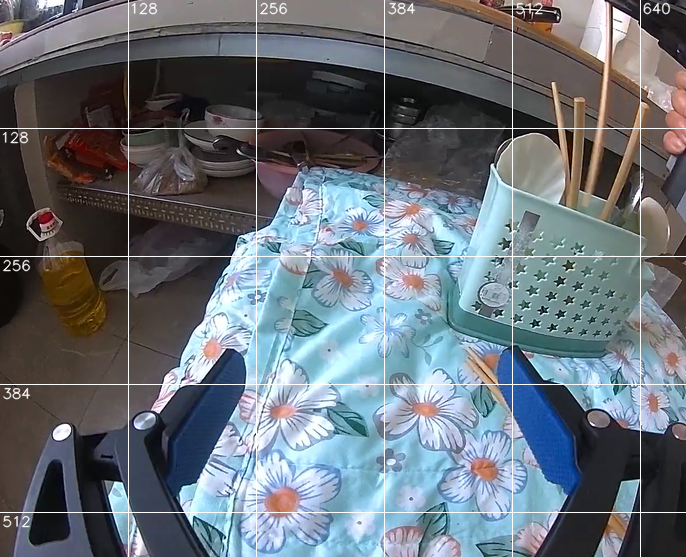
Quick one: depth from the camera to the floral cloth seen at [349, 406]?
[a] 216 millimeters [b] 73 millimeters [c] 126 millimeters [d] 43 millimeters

a

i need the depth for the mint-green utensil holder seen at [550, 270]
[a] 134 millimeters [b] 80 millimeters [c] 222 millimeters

c

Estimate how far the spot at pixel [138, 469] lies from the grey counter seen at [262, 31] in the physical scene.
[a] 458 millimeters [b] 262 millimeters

a

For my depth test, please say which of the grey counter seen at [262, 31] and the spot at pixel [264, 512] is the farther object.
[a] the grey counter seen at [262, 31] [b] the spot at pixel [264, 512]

a

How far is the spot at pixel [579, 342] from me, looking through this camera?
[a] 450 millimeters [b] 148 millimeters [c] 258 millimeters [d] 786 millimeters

c

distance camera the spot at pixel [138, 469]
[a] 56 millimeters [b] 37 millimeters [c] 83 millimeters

a

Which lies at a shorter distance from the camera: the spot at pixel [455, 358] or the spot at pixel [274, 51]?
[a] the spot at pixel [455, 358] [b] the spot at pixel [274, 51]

a

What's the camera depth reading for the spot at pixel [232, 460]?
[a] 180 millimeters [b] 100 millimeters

a

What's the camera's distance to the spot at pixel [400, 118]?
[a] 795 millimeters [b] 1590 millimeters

a

